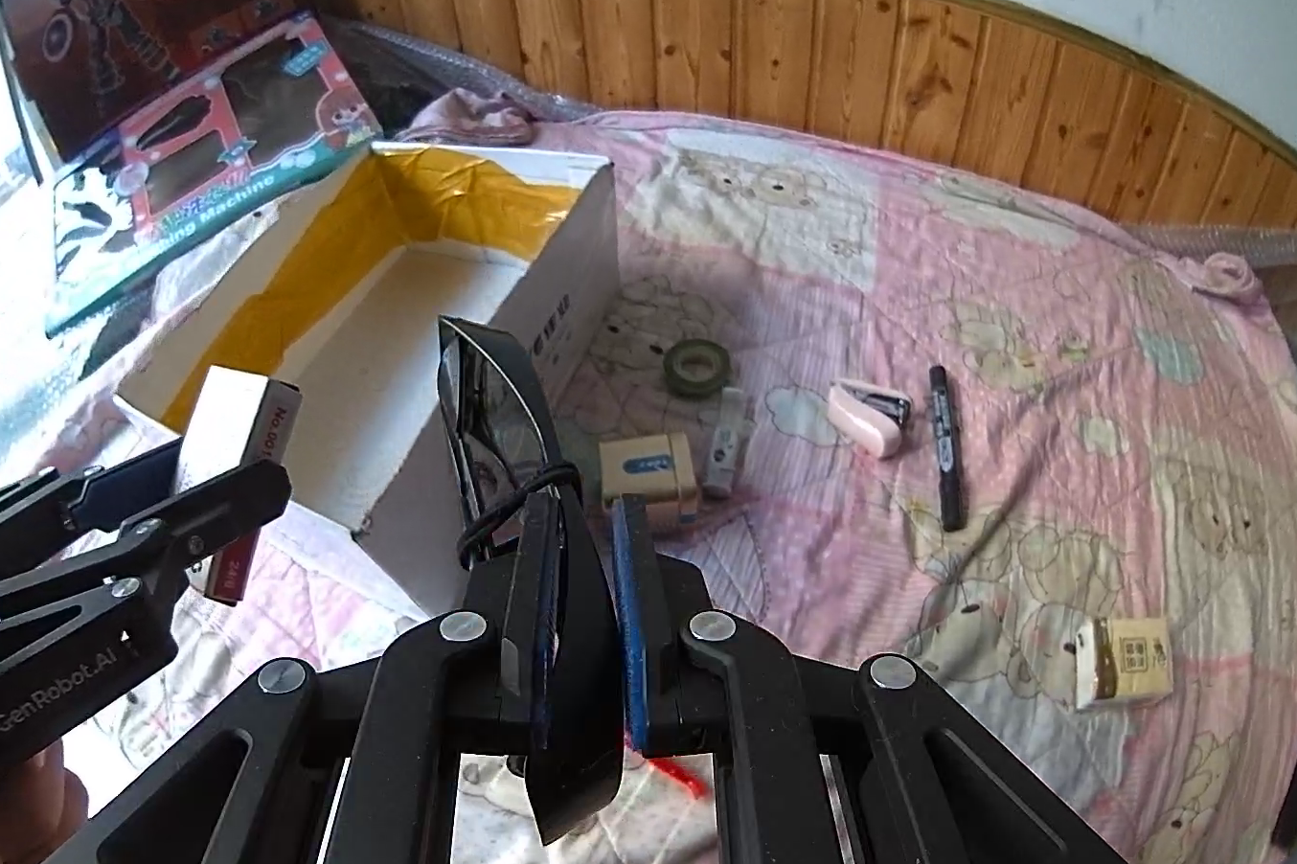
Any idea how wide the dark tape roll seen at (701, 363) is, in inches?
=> ~2.0 inches.
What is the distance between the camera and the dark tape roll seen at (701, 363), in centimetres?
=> ~42.1 centimetres.
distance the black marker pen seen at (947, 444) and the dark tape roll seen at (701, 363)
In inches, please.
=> ~7.4 inches.
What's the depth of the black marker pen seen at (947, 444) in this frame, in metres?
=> ~0.335 metres.
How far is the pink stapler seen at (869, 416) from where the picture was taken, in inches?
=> ~13.7 inches.
